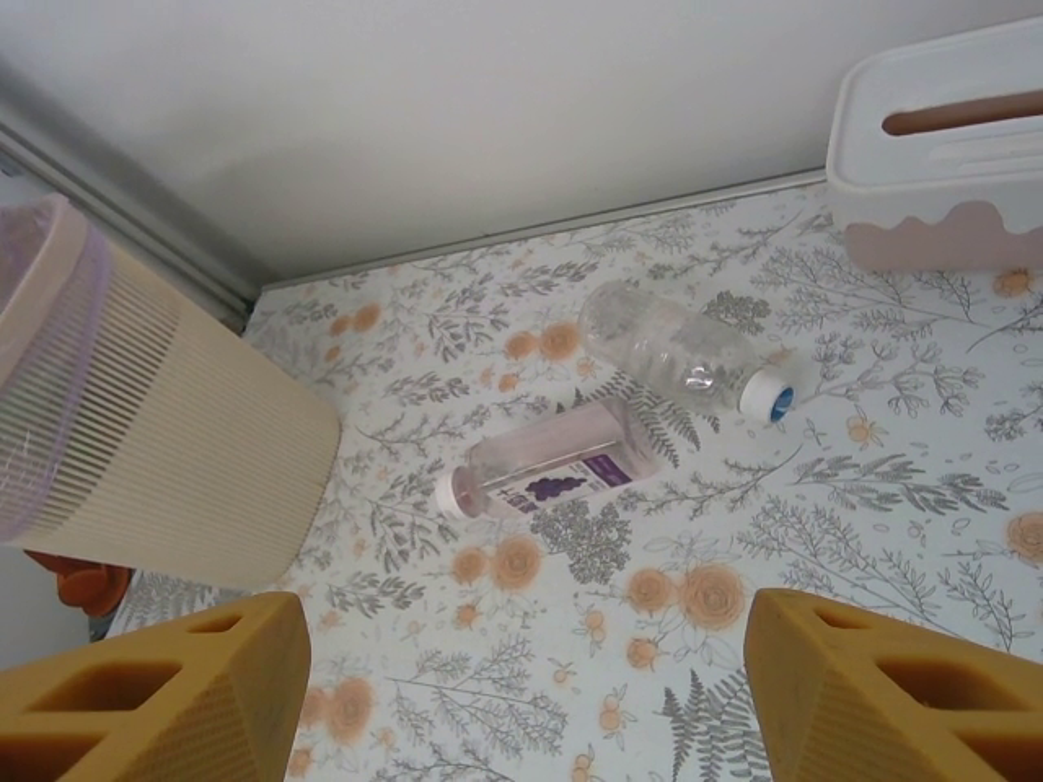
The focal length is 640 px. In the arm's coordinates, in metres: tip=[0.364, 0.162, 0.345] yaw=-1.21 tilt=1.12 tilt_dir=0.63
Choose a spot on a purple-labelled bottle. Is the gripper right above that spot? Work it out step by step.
Purple-labelled bottle: at (546, 473)
Spot straight below the gripper: (831, 764)
Error right in the image ~ -0.131 m
Error up in the image ~ 0.176 m
Image right, in the arm's axes = (cos(yaw), sin(yaw)) = (cos(-1.21), sin(-1.21)) = (0.353, -0.936)
Image up, in the arm's axes = (-sin(yaw), cos(yaw)) = (0.936, 0.353)
Move = error right * image right + error up * image up = -0.131 * (0.353, -0.936) + 0.176 * (0.936, 0.353) = (0.118, 0.185) m
New position = tip + move = (0.364, 0.162) + (0.118, 0.185) = (0.482, 0.347) m
Distance to move = sqrt(0.118**2 + 0.185**2) = 0.219 m
Lined up (within 0.02 m)? 0.219 >= 0.02, so no
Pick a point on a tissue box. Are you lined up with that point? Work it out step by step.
Tissue box: at (954, 147)
Spot straight below the gripper: (831, 764)
Error right in the image ~ 0.155 m
Error up in the image ~ 0.298 m
Image right, in the arm's axes = (cos(yaw), sin(yaw)) = (cos(-1.21), sin(-1.21)) = (0.353, -0.936)
Image up, in the arm's axes = (-sin(yaw), cos(yaw)) = (0.936, 0.353)
Move = error right * image right + error up * image up = 0.155 * (0.353, -0.936) + 0.298 * (0.936, 0.353) = (0.334, -0.040) m
New position = tip + move = (0.364, 0.162) + (0.334, -0.040) = (0.698, 0.122) m
Distance to move = sqrt(0.334**2 + (-0.040)**2) = 0.336 m
Lined up (within 0.02 m)? 0.336 >= 0.02, so no
